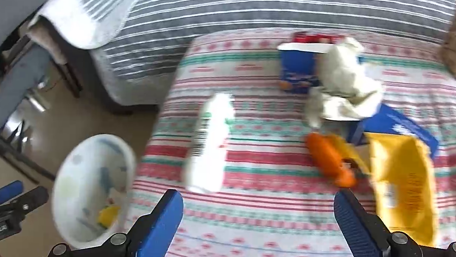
Q1. the white bottle located at (202, 174) broader than 2.4 cm
A1. Yes.

Q2. I want to know how far the yellow foil packet located at (401, 169) is from the camera.
A2. Roughly 18.4 cm from the viewpoint.

